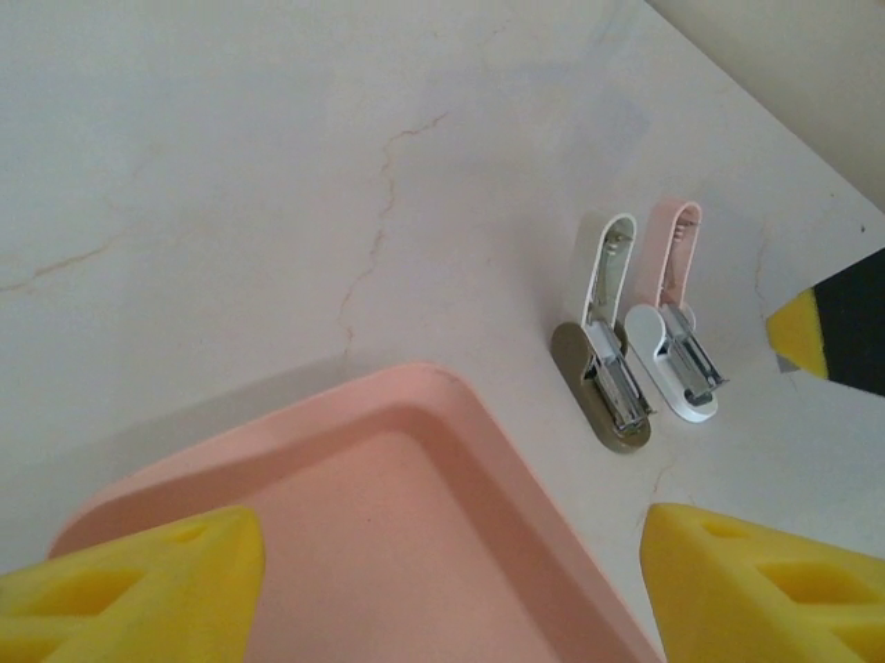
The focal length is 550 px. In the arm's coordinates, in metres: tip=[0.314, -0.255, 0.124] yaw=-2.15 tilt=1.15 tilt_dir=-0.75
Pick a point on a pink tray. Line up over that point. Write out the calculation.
Pink tray: pixel (419, 546)
Where the gripper would land: (339, 637)
Gap right in the image ≈ 0.025 m
Gap up in the image ≈ 0.031 m
Image right, in the arm's axes = (cos(yaw), sin(yaw)) = (cos(-2.15), sin(-2.15)) = (-0.547, -0.837)
Image up, in the arm's axes = (-sin(yaw), cos(yaw)) = (0.837, -0.547)
Move = gap right × image right + gap up × image up = 0.025 × (-0.547, -0.837) + 0.031 × (0.837, -0.547) = (0.012, -0.038) m
Goal = tip + move = (0.314, -0.255) + (0.012, -0.038) = (0.326, -0.293) m
Length of the move = √(0.012² + (-0.038)²) = 0.040 m
Lined up before the move (within 0.02 m)? 0.040 ≥ 0.02, so no
